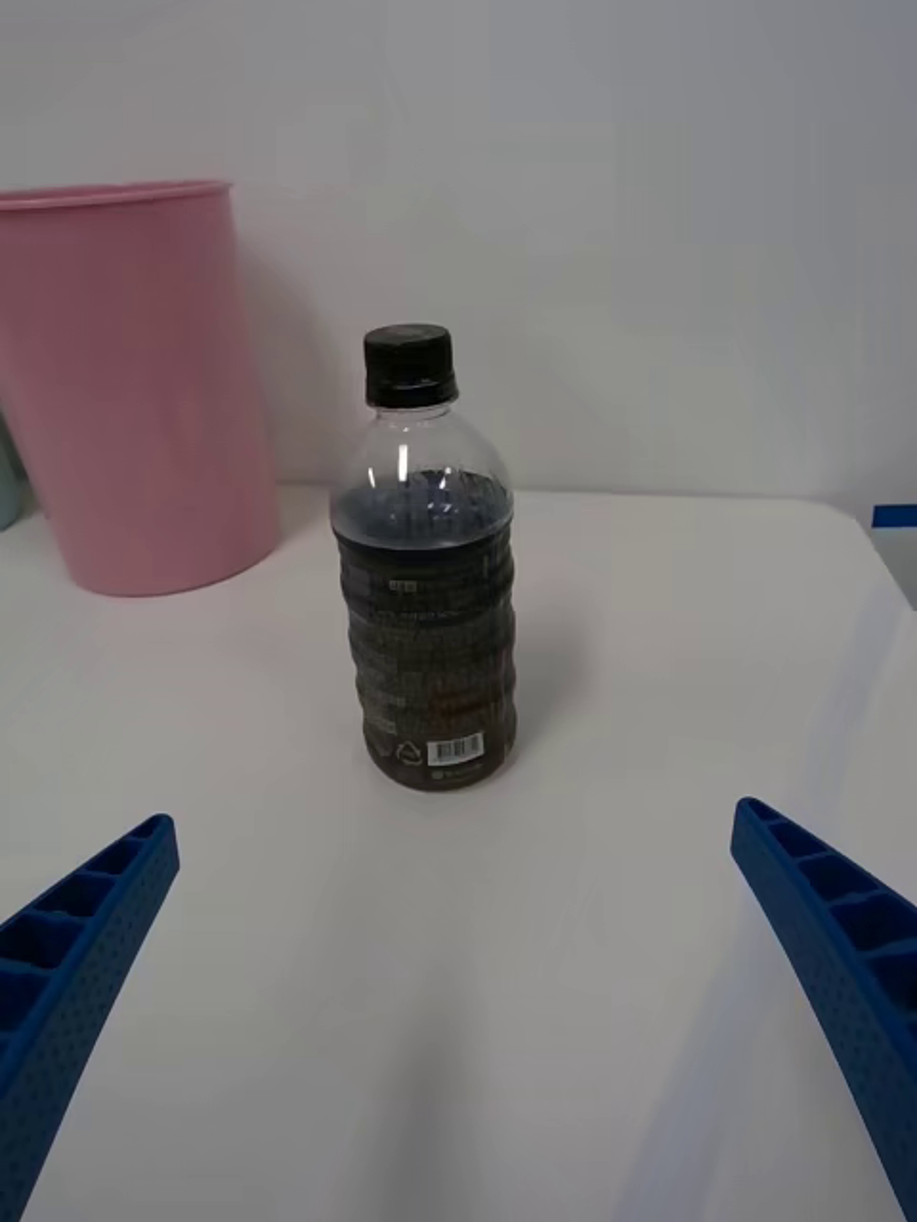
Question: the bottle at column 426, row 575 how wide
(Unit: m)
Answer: roughly 0.065 meters

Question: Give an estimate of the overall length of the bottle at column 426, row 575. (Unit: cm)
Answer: roughly 18.5 centimeters

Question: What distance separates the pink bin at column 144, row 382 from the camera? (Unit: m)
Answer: roughly 0.413 meters

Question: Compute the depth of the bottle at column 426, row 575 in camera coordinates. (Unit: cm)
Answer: roughly 26.4 centimeters

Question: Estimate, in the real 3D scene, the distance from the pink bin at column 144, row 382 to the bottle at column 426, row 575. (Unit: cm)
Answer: roughly 24.8 centimeters

